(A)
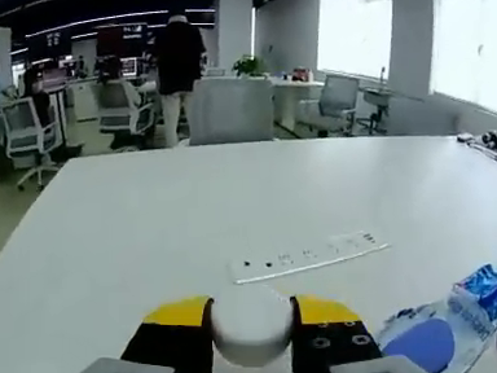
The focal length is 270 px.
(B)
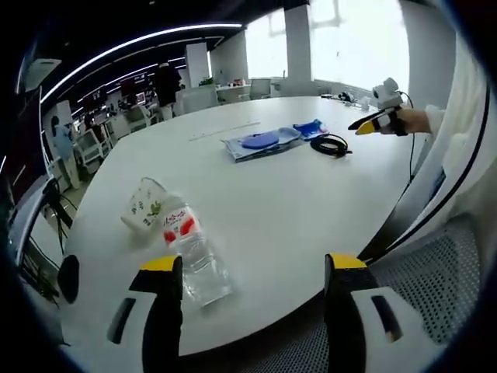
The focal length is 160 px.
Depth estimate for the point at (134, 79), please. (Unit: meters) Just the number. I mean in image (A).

2.72

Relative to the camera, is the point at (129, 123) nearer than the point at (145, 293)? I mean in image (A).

nope

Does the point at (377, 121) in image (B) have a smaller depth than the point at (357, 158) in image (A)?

yep

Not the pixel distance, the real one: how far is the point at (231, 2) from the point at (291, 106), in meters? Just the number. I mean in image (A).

3.28

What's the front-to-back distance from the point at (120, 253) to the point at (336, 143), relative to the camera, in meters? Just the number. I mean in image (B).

0.25

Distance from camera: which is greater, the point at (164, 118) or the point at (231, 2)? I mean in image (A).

point at (231, 2)

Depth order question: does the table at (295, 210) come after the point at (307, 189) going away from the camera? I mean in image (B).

nope

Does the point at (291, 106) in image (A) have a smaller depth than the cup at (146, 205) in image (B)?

nope

